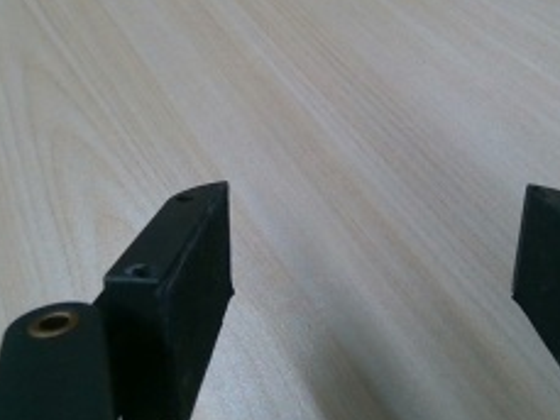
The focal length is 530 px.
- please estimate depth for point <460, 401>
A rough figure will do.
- Its depth is about 116 mm.
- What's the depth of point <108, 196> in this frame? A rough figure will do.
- Point <108, 196> sits about 167 mm away.
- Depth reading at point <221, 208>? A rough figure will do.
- The camera is 96 mm from point <221, 208>.
